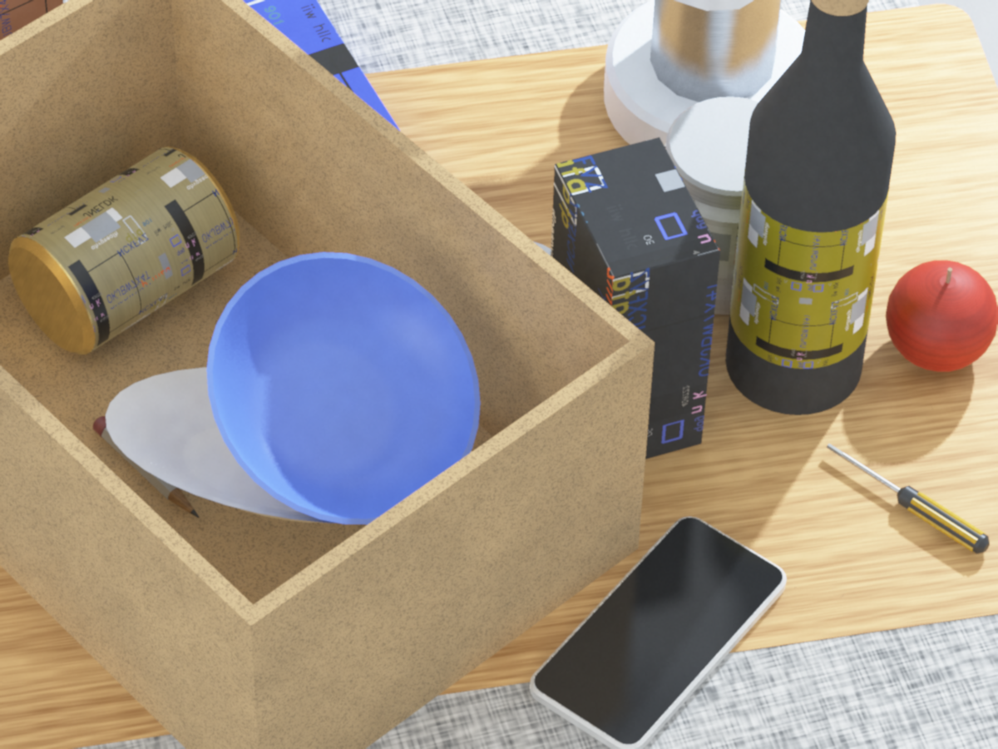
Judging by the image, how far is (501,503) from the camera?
1.805 meters

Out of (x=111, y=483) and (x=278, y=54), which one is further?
(x=278, y=54)

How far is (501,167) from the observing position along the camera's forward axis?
212.1 cm

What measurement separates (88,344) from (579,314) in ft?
0.992

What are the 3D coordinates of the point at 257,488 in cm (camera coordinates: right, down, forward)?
(-12.5, 5.9, 189.4)

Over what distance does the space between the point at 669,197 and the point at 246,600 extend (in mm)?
337

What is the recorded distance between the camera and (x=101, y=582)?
1.827 metres

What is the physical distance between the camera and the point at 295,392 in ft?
6.163

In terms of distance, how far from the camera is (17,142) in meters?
1.990

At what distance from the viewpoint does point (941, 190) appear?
2.116m

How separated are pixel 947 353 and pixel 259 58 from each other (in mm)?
405

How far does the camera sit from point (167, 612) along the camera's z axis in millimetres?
1778

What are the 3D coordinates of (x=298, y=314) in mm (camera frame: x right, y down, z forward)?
(-103, -31, 1888)

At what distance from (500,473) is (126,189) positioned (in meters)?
0.333

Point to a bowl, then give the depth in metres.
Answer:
(341, 385), 1.889 metres

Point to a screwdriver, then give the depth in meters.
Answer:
[929, 510], 1.953 meters

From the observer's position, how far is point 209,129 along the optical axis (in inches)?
81.11

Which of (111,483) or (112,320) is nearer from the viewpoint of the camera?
(111,483)

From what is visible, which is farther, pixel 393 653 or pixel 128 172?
pixel 128 172
